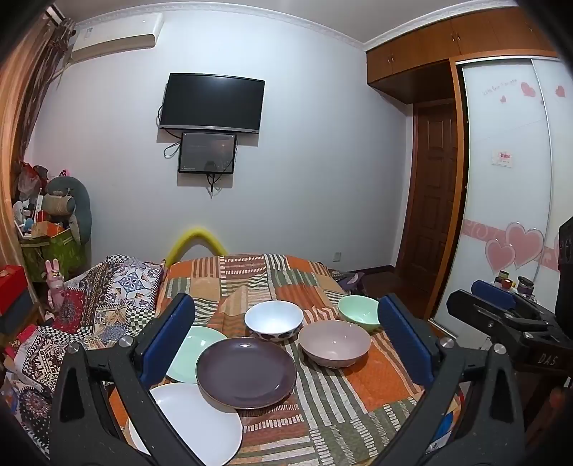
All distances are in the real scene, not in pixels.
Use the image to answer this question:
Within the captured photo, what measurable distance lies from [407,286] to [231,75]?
259.8 centimetres

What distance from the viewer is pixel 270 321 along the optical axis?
1.796 feet

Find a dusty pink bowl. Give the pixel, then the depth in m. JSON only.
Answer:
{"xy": [335, 343], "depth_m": 0.459}

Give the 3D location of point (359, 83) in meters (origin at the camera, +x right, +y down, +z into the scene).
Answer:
(0.719, -1.473, 1.737)

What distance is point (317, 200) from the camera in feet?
6.139

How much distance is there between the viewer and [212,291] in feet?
2.538

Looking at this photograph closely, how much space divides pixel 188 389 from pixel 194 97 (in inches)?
62.95

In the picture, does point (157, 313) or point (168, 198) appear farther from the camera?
point (168, 198)

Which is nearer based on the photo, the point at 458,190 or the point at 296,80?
the point at 458,190

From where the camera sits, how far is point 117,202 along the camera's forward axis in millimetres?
1243

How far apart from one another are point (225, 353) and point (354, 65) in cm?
243.8

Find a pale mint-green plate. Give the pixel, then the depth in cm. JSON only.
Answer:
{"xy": [189, 351], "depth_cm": 41.6}

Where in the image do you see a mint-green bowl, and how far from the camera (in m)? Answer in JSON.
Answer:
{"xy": [358, 312], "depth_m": 0.585}

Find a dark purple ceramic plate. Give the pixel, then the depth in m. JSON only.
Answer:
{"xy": [246, 373], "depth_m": 0.356}

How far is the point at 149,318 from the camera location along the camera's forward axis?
0.574 m

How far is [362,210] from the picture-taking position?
2.097 meters

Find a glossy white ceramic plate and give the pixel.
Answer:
(200, 423)

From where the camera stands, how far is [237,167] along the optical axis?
1548 millimetres

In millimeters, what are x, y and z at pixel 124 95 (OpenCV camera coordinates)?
(-1209, -1010, 1050)

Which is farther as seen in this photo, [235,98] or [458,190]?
[235,98]

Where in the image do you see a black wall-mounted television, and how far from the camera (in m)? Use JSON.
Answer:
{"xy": [212, 103], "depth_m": 1.283}

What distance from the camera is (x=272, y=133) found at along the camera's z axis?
157.7 centimetres

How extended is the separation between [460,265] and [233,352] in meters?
1.444
